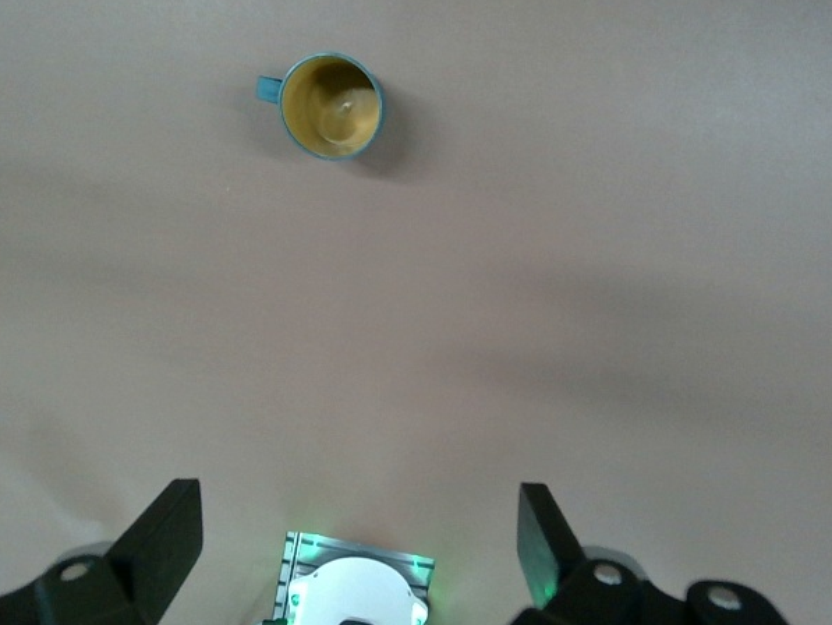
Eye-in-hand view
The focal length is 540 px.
how much distance between gripper fingers and the cup
In inches, please. Reply in plain English.
=> Looks like 17.1 inches.
